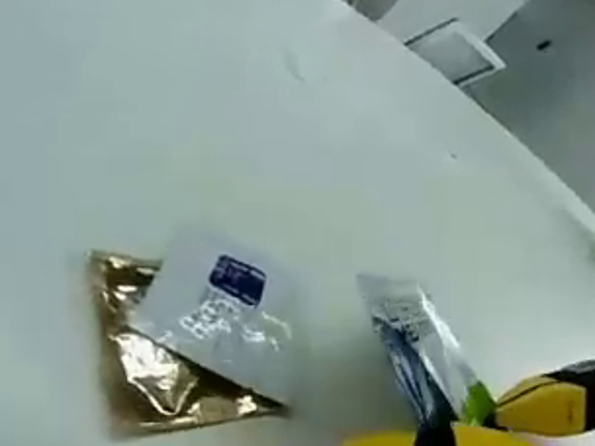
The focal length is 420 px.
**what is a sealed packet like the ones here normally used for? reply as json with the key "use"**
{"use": "holding and protecting a small amount of a product until it's opened"}

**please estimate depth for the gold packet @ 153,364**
124 mm

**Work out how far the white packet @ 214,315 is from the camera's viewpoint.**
150 mm

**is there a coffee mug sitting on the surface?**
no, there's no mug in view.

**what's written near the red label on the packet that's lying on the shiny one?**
the label is dark blue, not red

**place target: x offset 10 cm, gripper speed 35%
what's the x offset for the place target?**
10 cm

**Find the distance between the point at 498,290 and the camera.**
305 mm

